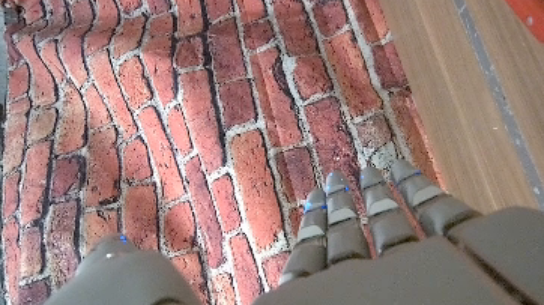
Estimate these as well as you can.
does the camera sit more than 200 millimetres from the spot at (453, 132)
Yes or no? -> yes
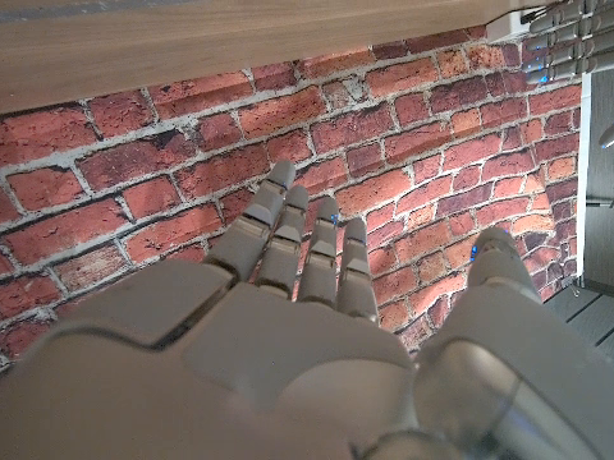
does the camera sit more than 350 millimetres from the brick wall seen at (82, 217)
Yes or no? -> yes
